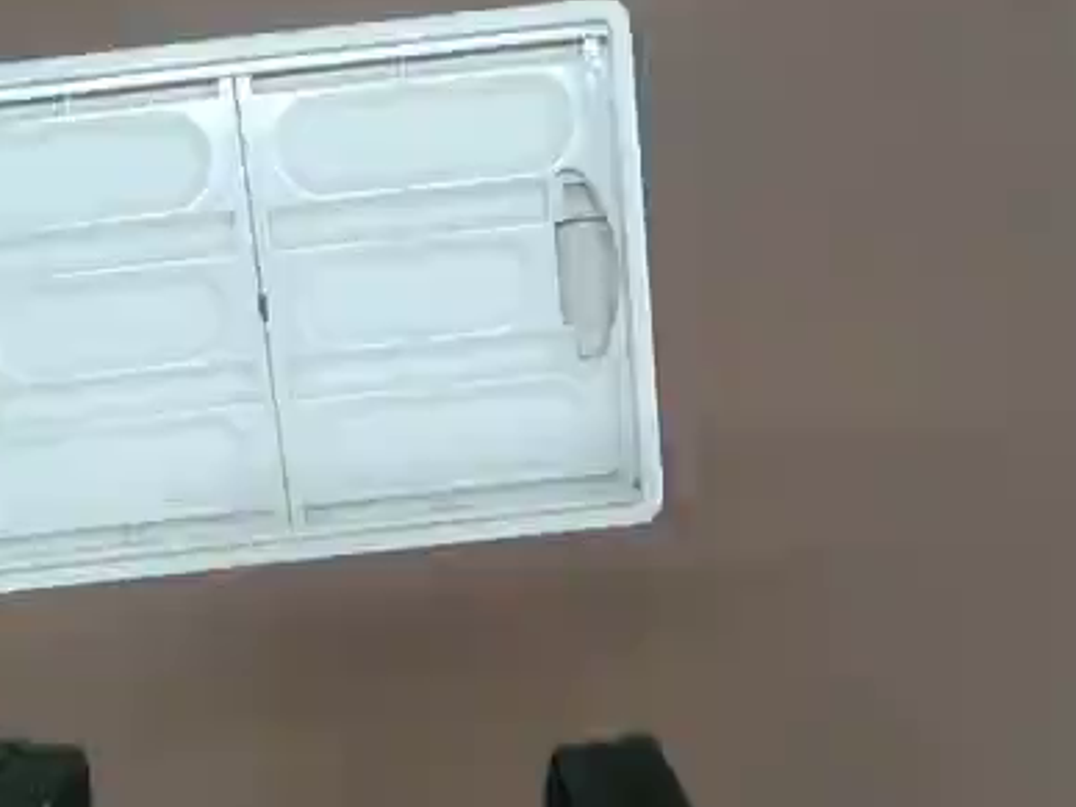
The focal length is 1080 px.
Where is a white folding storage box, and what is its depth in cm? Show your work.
Pixel: (303, 292)
Opposite edges: (228, 38), (284, 560)
Span in the image = √((284 - 228)² + (560 - 38)²) = 525 px
Actual span ≈ 28.4 cm
Depth = focal length × actual span / span in the image = 1080 × 28.4 / 525 = 58.4 cm
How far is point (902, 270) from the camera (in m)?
0.616
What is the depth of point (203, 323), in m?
0.597
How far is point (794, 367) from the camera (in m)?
0.626
